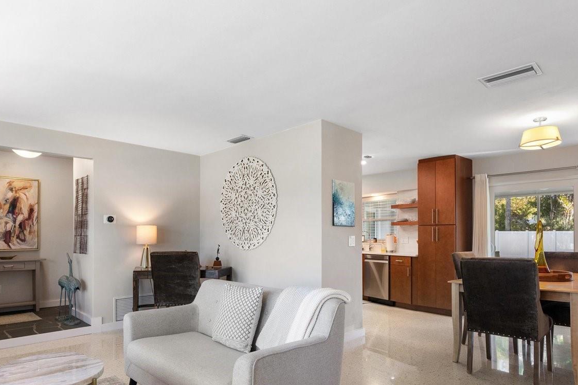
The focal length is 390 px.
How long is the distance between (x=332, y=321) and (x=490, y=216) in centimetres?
469

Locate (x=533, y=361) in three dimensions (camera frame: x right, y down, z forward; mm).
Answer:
(2311, 1602, 3625)

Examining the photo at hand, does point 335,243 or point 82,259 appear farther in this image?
point 82,259

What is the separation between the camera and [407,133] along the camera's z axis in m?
4.62

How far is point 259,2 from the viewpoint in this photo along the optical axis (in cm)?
209

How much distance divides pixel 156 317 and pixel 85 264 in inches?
116

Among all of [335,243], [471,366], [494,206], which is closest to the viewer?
[471,366]

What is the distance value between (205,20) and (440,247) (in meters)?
4.84

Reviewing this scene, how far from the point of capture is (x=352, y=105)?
3656mm

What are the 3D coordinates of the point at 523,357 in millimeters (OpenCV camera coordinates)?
(2289, 1617, 3741)

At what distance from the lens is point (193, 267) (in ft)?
14.9

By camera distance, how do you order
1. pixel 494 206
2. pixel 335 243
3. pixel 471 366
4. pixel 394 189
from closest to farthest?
1. pixel 471 366
2. pixel 335 243
3. pixel 494 206
4. pixel 394 189

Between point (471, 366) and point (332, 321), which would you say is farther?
point (471, 366)

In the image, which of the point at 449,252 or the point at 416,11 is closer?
the point at 416,11

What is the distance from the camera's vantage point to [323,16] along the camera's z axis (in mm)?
2204

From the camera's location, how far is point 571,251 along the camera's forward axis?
16.9 feet

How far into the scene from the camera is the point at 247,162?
5.03 m

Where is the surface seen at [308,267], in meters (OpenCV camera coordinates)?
(0.21, 0.80, 4.12)

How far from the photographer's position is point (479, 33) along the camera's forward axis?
7.70ft

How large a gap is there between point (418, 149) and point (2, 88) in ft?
15.3

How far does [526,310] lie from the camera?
2.99 metres

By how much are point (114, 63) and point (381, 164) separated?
186 inches

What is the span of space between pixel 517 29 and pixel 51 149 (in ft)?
15.1
